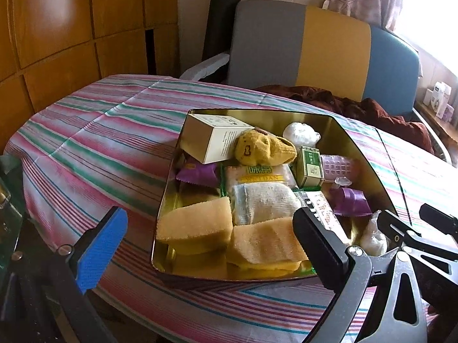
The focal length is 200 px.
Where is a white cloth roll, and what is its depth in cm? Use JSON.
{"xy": [262, 201], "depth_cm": 18.9}
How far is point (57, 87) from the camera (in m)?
0.601
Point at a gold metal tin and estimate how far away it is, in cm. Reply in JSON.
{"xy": [344, 143], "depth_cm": 28.3}
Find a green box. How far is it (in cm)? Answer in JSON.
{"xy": [309, 167], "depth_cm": 24.9}
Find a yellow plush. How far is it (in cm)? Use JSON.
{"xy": [262, 146], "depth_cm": 24.6}
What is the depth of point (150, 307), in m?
0.140
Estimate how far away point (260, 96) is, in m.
0.510
